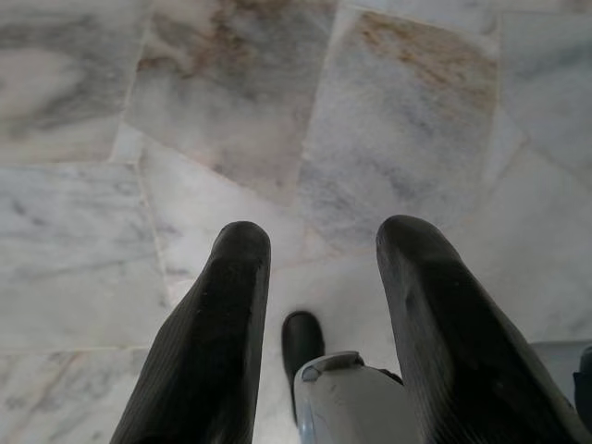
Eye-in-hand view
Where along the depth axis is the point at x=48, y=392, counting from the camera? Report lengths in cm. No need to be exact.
61 centimetres
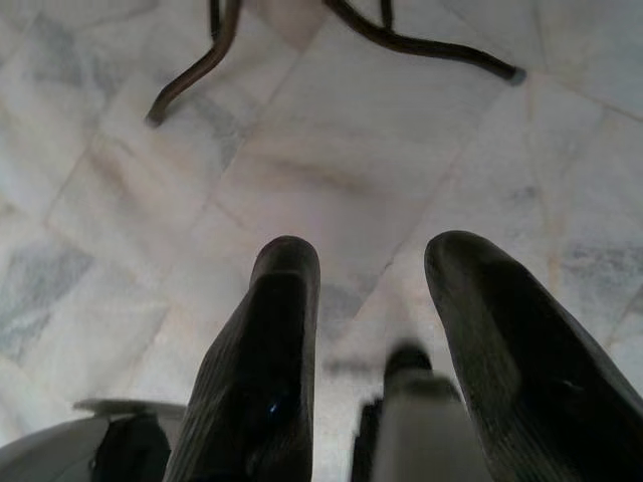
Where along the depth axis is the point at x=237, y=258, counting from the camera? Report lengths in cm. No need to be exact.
67 centimetres
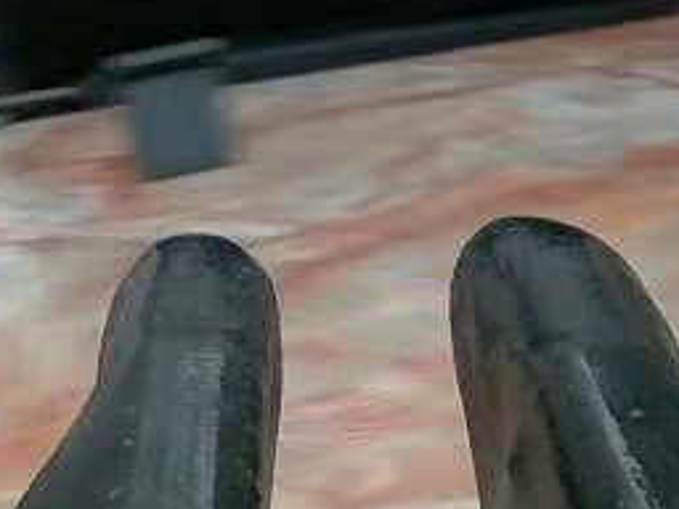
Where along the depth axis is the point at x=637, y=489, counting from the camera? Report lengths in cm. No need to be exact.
6 centimetres
